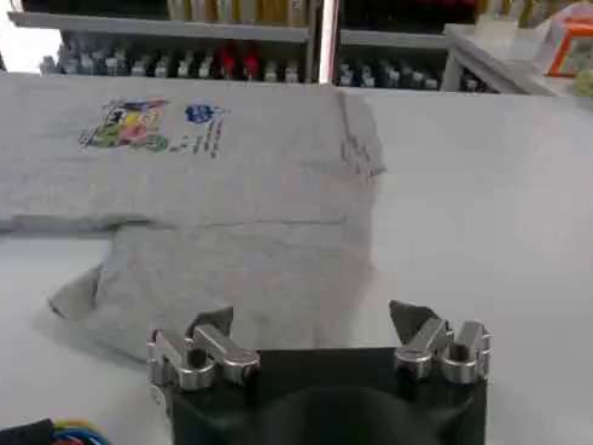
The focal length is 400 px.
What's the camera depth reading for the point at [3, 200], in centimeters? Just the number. 33.7
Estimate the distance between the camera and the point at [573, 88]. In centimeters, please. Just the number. 69.6
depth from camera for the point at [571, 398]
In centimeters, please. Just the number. 21.8
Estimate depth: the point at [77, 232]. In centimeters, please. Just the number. 31.1
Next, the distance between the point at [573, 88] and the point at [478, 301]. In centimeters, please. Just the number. 63.0
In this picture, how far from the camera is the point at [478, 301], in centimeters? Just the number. 27.4
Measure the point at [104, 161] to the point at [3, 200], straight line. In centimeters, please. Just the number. 9.2
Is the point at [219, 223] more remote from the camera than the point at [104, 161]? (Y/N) N
